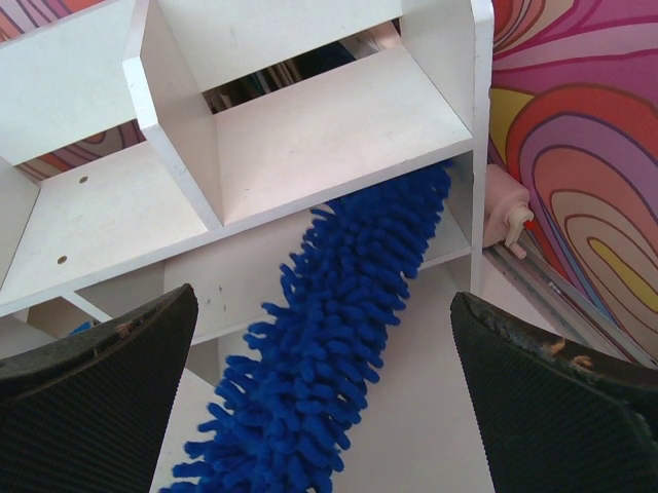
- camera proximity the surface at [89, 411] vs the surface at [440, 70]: The surface at [89, 411]
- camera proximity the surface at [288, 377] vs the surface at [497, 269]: The surface at [288, 377]
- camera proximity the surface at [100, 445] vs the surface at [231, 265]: The surface at [100, 445]
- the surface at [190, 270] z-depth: 45 centimeters
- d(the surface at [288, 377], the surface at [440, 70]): 24 centimeters
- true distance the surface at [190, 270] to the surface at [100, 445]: 38 centimeters
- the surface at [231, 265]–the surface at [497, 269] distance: 31 centimeters
